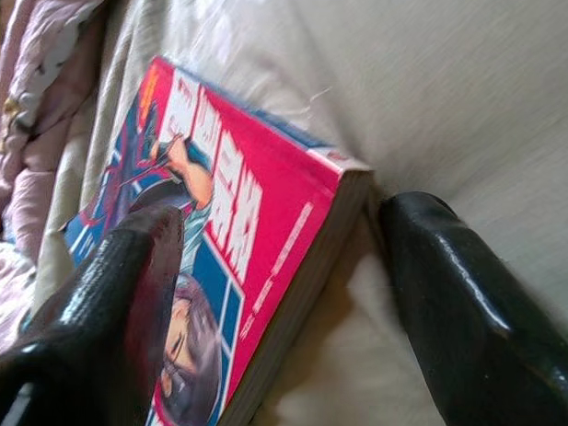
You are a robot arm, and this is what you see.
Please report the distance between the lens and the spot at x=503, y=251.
3.0 inches.
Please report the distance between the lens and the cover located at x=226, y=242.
4.9 inches.
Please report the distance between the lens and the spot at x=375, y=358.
3.5 inches.
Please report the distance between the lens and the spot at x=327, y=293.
4.0 inches.
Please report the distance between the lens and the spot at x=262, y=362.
4.2 inches.
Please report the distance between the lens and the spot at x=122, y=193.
8.6 inches.
